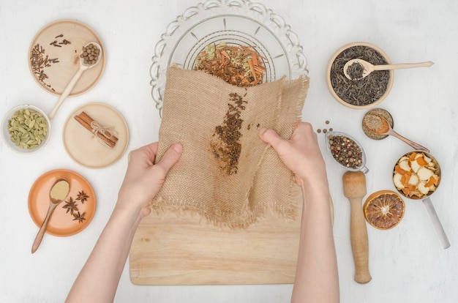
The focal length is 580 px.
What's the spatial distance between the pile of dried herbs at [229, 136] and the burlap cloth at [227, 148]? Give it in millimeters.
19 mm.
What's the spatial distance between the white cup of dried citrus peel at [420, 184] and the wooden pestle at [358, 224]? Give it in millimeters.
129 mm.
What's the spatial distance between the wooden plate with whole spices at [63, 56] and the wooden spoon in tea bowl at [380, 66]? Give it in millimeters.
548 mm.
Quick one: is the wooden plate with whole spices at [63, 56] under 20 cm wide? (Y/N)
Y.
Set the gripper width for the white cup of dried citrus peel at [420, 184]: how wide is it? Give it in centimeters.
7.8 cm.
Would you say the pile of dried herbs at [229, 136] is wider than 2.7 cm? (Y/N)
Y.
